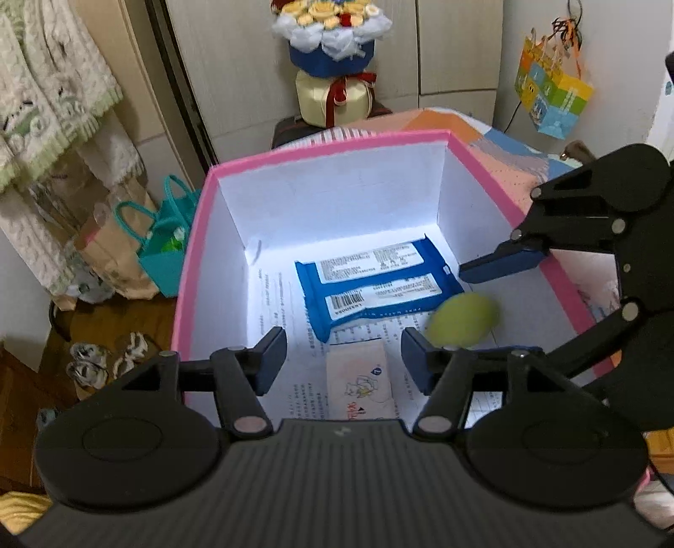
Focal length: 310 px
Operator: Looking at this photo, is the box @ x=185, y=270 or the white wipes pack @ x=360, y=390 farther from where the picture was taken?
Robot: I think the white wipes pack.
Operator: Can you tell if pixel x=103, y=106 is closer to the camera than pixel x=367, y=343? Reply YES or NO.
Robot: NO
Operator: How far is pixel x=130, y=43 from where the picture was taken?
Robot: Approximately 24.8 inches.
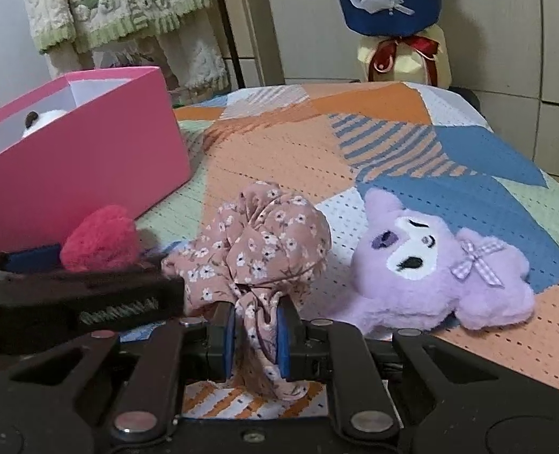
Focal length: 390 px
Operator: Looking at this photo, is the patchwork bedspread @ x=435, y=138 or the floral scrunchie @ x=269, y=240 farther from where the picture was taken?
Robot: I think the patchwork bedspread.
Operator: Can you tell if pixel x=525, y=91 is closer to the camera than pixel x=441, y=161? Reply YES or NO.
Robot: NO
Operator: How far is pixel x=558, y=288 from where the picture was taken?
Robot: Approximately 7.4 inches.
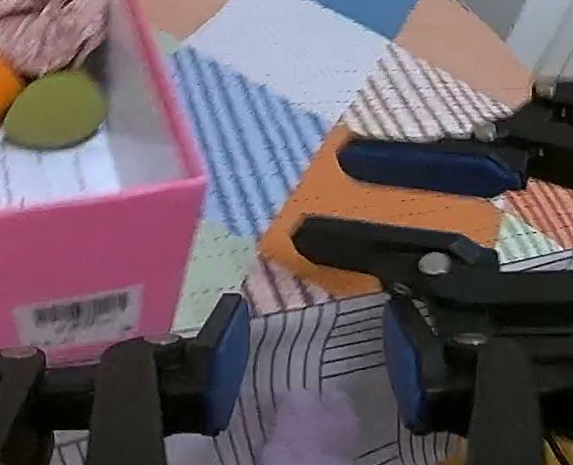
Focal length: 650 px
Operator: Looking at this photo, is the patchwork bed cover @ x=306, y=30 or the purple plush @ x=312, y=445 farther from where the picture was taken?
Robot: I think the patchwork bed cover.
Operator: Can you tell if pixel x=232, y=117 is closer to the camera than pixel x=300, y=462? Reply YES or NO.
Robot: NO
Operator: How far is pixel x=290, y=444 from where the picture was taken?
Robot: Approximately 13.2 inches.
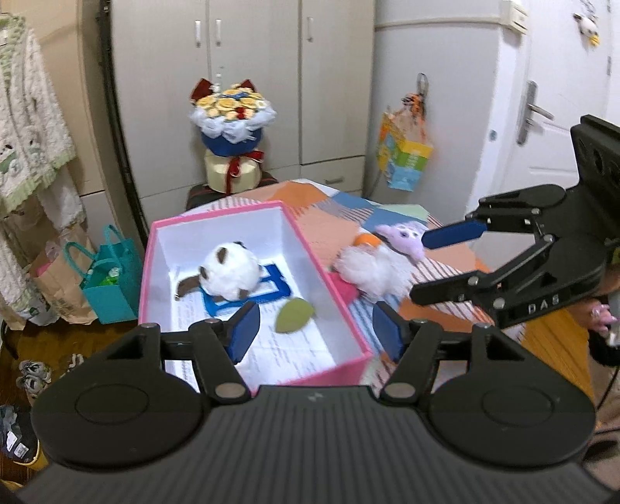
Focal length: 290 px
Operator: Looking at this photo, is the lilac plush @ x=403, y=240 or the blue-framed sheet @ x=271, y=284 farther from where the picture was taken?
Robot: I think the lilac plush.
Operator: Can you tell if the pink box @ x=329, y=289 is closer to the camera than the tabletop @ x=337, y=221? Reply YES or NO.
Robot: YES
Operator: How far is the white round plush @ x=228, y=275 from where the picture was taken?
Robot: Approximately 13.7 inches.
